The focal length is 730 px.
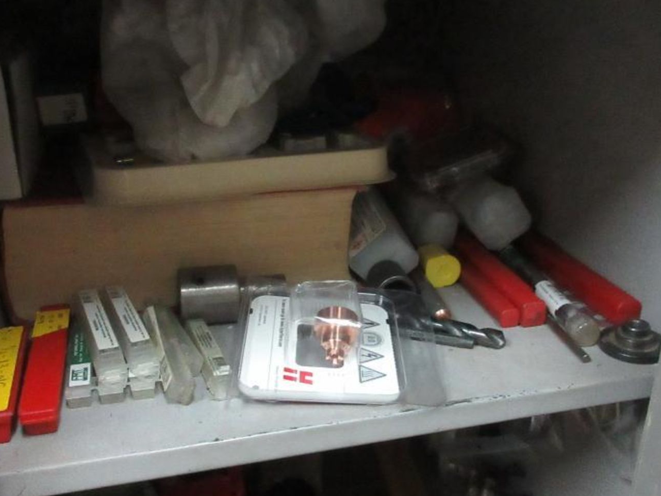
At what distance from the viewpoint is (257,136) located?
54 centimetres

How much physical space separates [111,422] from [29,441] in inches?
1.8

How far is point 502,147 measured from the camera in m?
0.68

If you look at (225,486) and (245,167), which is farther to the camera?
(225,486)

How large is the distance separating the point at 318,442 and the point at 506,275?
0.79 feet

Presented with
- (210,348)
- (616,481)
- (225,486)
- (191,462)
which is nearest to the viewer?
(191,462)

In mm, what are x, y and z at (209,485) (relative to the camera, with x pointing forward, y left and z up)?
(725, 122, -239)

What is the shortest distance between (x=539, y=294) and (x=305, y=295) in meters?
0.18

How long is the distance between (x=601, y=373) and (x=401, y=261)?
192 mm

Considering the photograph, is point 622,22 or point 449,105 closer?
point 622,22

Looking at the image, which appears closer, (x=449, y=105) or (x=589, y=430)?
(x=589, y=430)

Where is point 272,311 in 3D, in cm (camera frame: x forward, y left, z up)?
(53, 4, -5)

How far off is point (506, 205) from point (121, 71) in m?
0.33

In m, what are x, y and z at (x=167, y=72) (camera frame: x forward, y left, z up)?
(0.55, 0.12, 0.13)

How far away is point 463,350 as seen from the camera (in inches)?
20.5

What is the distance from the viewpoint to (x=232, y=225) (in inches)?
21.7

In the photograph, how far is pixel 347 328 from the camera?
513mm

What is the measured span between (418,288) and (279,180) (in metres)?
0.16

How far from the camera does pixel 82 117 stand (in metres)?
0.63

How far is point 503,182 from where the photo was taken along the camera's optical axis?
2.32 feet

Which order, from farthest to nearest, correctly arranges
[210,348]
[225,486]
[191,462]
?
[225,486]
[210,348]
[191,462]

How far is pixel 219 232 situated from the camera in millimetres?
552

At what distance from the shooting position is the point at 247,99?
1.62ft
